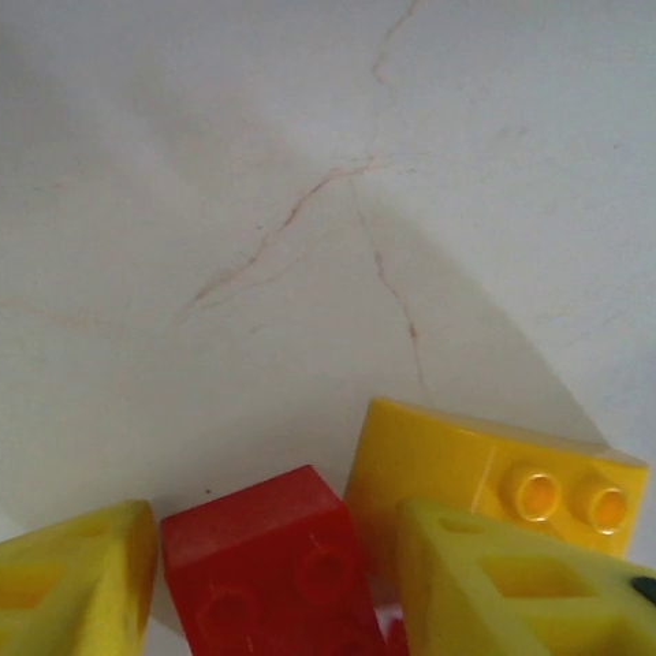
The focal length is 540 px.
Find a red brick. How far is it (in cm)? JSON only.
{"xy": [264, 561], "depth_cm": 8.4}
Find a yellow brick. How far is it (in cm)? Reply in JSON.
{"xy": [483, 479], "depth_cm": 9.3}
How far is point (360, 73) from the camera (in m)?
0.100
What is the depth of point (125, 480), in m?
0.098
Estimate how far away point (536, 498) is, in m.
0.095
